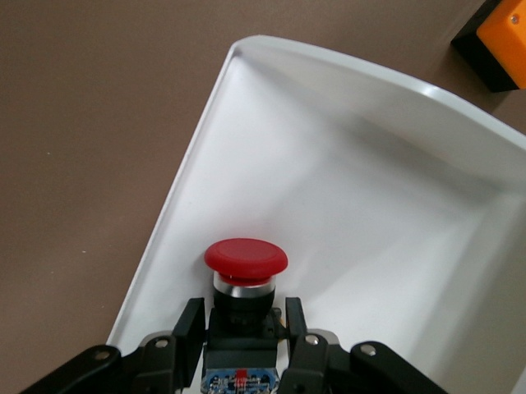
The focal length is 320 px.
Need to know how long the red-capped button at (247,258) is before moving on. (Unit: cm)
3.6 cm.
